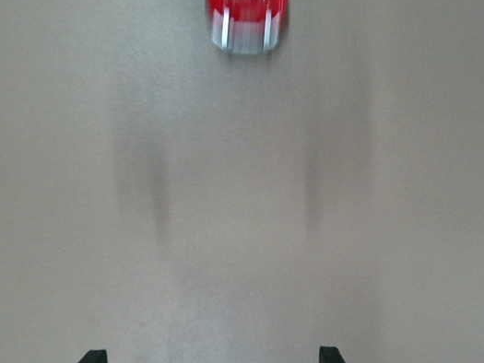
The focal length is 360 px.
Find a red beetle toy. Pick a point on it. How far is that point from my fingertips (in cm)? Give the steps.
Where the fingertips would meet: pixel (215, 355), depth ≈ 16.4 cm
Red beetle toy: pixel (246, 22), depth ≈ 21.1 cm
Forward = object depth − fingertip depth = 21.1 − 16.4 = 4.7 cm
Right of the fingertips ≈ 1.5 cm
Down from the fingertips ≈ -18.0 cm
Straight-line distance = √(forward² + right² + down²) = √(4.7² + 1.5² + (-18.0)²) = 18.7 cm
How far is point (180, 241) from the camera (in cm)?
22.4
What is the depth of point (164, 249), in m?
0.224
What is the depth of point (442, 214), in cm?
23.0
